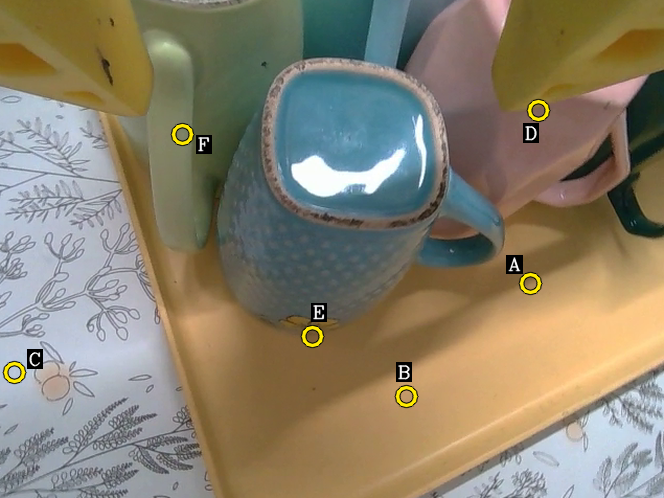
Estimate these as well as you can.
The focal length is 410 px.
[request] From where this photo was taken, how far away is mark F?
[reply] approximately 12.8 centimeters
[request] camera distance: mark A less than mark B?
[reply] no
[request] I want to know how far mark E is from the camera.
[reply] approximately 19.0 centimeters
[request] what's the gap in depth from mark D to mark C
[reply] approximately 4.3 centimeters
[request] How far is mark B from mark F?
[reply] approximately 14.7 centimeters
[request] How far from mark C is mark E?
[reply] approximately 12.7 centimeters
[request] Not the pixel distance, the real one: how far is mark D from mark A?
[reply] approximately 12.1 centimeters
